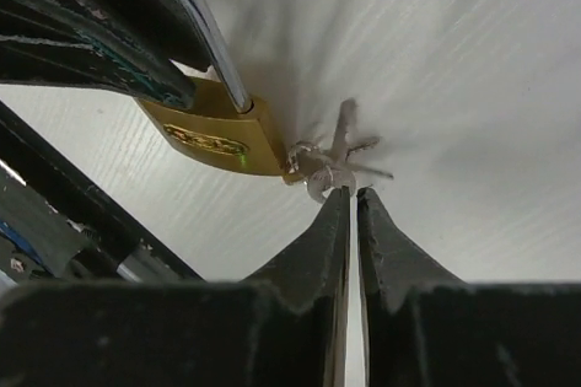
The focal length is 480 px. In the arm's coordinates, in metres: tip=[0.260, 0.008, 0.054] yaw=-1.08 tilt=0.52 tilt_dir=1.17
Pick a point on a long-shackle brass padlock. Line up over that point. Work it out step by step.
Long-shackle brass padlock: at (227, 132)
Spot straight below the gripper: (395, 132)
Error right in the picture ≈ -0.057 m
Error up in the picture ≈ 0.003 m
Picture right, in the arm's axes = (cos(yaw), sin(yaw)) = (cos(-1.08), sin(-1.08)) = (0.471, -0.882)
Picture up, in the arm's axes = (-sin(yaw), cos(yaw)) = (0.882, 0.471)
Move = error right * picture right + error up * picture up = -0.057 * (0.471, -0.882) + 0.003 * (0.882, 0.471) = (-0.024, 0.052) m
New position = tip + move = (0.260, 0.008) + (-0.024, 0.052) = (0.236, 0.060) m
Distance to move = sqrt((-0.024)^2 + 0.052^2) = 0.057 m
Already lined up (within 0.02 m)? 0.057 >= 0.02, so no
